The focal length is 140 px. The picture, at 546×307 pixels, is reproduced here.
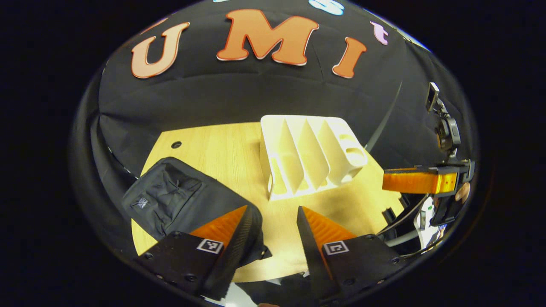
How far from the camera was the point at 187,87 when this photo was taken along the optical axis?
1.431 feet

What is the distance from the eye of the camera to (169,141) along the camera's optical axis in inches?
22.21

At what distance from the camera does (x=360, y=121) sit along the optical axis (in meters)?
0.852

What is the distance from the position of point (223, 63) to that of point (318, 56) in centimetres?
40.3

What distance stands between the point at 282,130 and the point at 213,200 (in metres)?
0.357

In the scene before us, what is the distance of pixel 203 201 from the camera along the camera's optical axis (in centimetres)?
34.6

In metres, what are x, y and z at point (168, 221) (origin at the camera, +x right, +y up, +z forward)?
(-0.297, -0.210, 0.261)

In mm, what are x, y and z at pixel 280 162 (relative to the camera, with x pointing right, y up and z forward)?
(34, -25, 540)

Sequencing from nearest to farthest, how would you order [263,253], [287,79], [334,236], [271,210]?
1. [334,236]
2. [263,253]
3. [271,210]
4. [287,79]

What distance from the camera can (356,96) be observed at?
0.653 m

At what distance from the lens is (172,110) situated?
50.7 cm

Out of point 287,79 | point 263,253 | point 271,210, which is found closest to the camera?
point 263,253

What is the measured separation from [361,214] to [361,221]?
3.2 centimetres

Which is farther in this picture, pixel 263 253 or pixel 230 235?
pixel 263 253

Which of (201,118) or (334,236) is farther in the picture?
(201,118)

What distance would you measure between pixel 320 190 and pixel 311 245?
421mm

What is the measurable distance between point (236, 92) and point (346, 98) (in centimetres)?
62.3

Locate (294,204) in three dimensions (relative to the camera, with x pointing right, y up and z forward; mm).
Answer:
(72, -179, 421)

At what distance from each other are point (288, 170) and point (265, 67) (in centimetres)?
48.7

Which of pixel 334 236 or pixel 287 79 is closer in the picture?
pixel 334 236

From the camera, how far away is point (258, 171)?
0.506 m

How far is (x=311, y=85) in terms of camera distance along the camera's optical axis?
1.814 ft

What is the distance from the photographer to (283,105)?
0.638 metres
